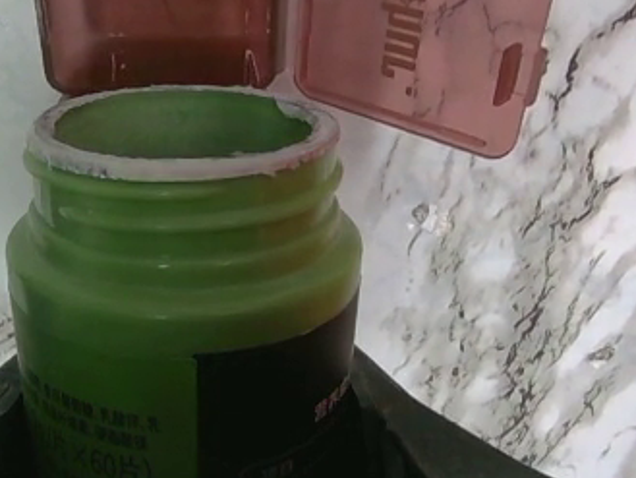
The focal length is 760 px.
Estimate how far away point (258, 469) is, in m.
0.096
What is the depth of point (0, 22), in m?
0.142
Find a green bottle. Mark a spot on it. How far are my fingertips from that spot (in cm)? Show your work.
Where the fingertips would meet: pixel (194, 348), depth ~ 14.9 cm
Green bottle: pixel (184, 254), depth ~ 8.5 cm
Ahead = object depth - fingertip depth = 8.5 - 14.9 = -6.4 cm
Right of the fingertips ~ 0.2 cm
Down from the fingertips ~ -1.9 cm
Distance = sqrt(ahead**2 + right**2 + down**2) = sqrt((-6.4)**2 + 0.2**2 + (-1.9)**2) = 6.7 cm
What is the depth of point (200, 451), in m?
0.092
